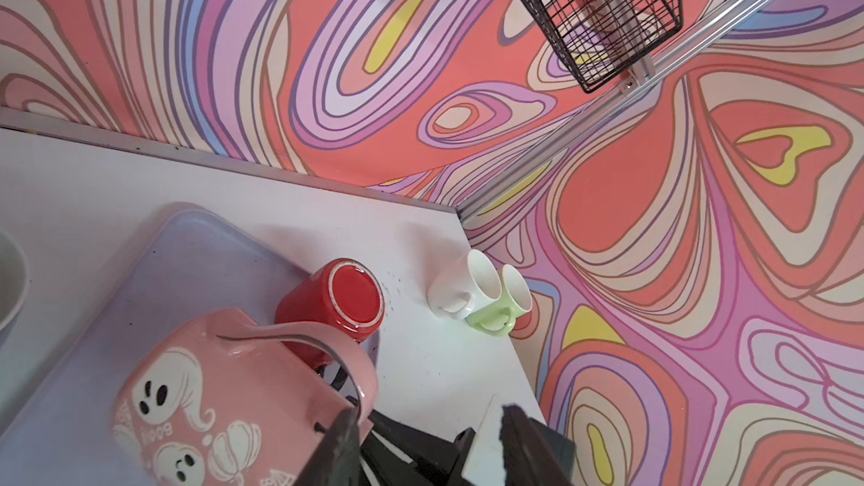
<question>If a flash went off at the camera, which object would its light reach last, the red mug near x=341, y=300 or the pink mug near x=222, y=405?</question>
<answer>The red mug.</answer>
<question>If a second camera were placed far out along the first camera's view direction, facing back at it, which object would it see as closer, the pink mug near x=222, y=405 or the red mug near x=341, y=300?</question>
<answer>The red mug.</answer>
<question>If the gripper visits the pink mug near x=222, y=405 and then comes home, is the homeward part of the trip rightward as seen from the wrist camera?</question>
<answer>Yes.</answer>
